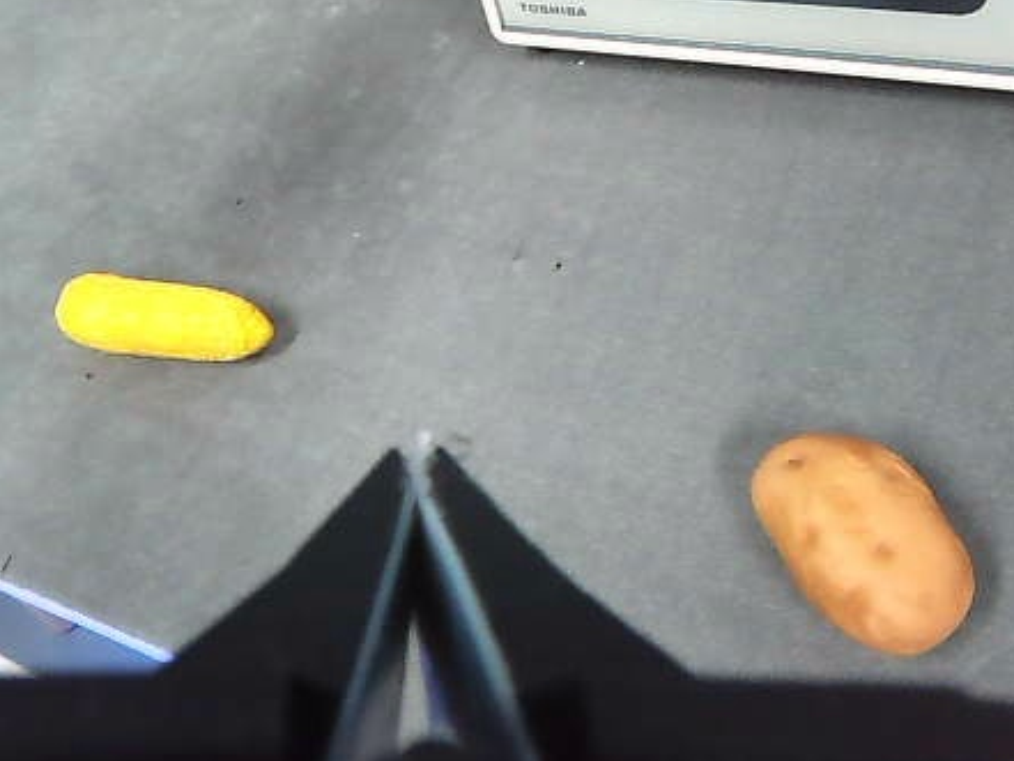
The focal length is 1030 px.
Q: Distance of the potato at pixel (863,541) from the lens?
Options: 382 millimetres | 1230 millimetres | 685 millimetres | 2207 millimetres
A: 382 millimetres
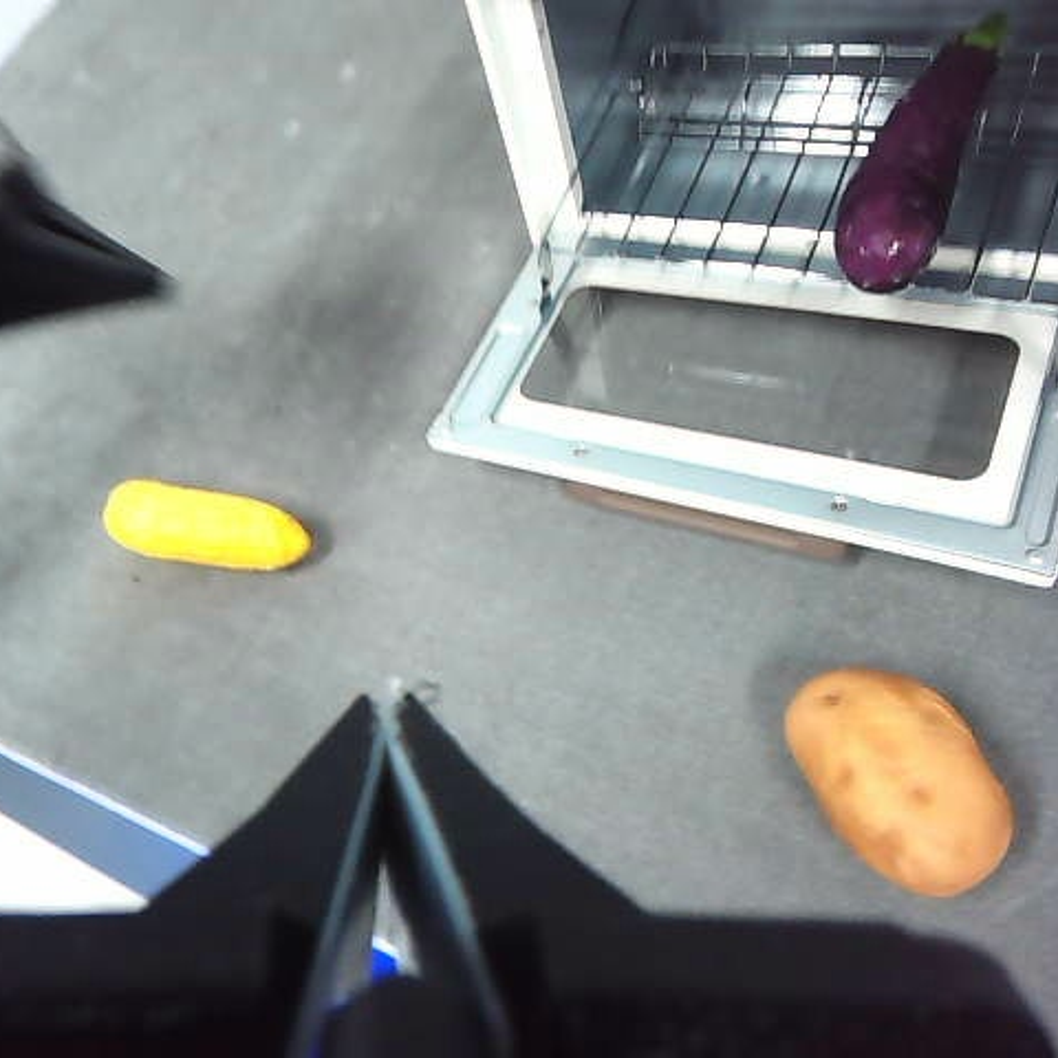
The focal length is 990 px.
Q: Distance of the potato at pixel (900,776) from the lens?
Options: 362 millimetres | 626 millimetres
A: 362 millimetres
